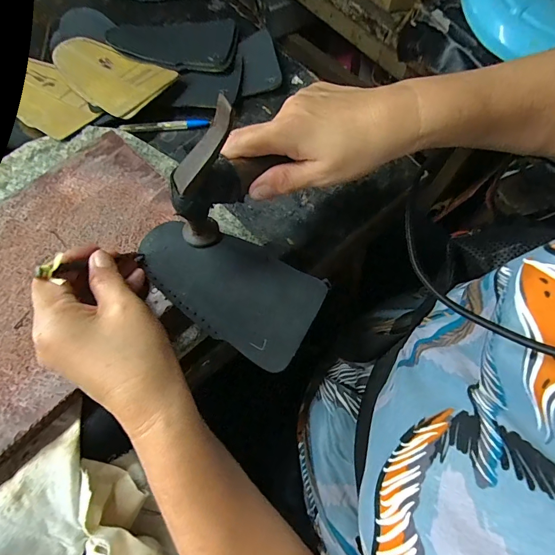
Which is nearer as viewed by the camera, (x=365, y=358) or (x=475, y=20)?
(x=365, y=358)

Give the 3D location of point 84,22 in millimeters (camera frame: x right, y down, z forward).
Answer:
(-230, -304, 438)

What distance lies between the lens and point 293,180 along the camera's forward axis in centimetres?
26.0

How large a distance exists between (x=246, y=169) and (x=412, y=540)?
23.6 cm

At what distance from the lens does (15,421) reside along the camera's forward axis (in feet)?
0.830

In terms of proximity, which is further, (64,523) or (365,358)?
(365,358)

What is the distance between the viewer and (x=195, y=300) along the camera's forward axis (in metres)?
0.285

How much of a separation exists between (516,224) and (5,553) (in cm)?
48.3

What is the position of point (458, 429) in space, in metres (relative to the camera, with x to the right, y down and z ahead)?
(0.100, 0.084, 0.203)

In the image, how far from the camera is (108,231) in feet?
1.017

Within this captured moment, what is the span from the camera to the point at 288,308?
0.289 metres

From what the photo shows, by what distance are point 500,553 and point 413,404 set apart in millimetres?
99

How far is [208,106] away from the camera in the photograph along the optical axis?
39.4 centimetres

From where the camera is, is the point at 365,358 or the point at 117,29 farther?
the point at 117,29

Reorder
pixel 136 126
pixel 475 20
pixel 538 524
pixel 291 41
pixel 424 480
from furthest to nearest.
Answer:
pixel 291 41, pixel 475 20, pixel 136 126, pixel 424 480, pixel 538 524

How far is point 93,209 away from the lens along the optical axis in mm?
317

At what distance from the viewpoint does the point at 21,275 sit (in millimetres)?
293

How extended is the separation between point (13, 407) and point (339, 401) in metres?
0.269

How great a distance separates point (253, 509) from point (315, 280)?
16.6cm

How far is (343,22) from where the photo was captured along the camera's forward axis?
3.023 ft

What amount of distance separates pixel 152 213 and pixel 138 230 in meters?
0.020

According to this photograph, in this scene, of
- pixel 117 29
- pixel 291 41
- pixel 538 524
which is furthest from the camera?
pixel 291 41

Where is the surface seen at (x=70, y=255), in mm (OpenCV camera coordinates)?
(-140, -15, 248)
